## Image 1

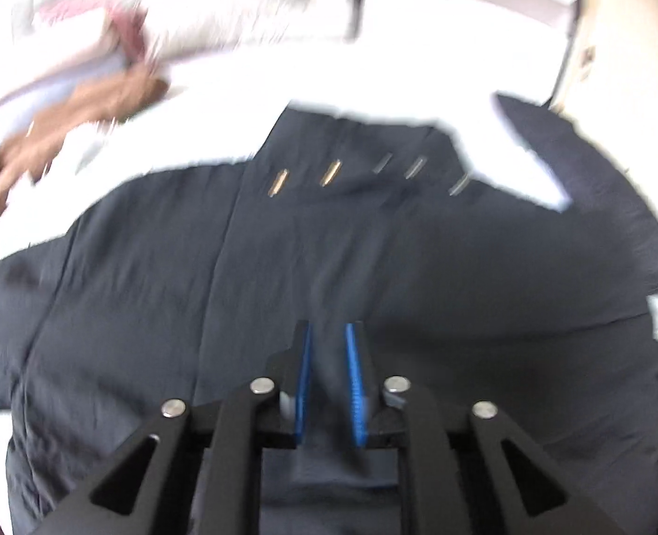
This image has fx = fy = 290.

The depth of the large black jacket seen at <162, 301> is 162 millimetres.
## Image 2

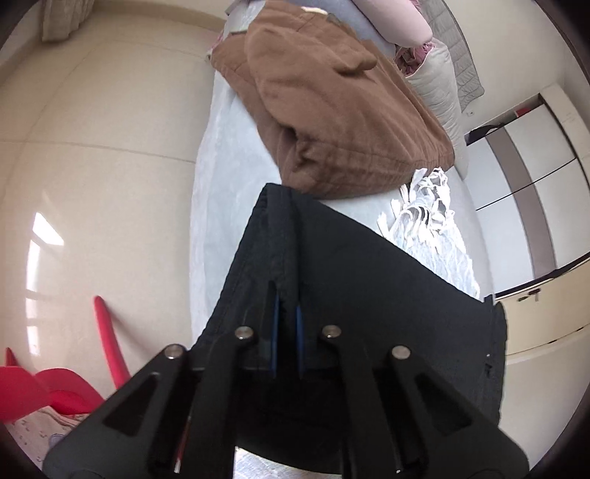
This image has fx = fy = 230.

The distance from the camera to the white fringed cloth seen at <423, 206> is 252 millimetres.
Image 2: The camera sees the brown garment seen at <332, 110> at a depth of 150 millimetres.
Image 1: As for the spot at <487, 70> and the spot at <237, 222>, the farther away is the spot at <487, 70>.
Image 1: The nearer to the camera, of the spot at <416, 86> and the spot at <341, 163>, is the spot at <341, 163>.
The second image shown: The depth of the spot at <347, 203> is 181 millimetres.
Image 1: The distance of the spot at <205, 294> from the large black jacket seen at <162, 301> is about 31 millimetres.
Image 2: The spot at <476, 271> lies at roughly 577 millimetres from the camera.
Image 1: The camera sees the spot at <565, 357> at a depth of 135 millimetres.
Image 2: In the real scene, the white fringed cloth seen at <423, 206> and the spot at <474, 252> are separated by 676 millimetres, point to point.
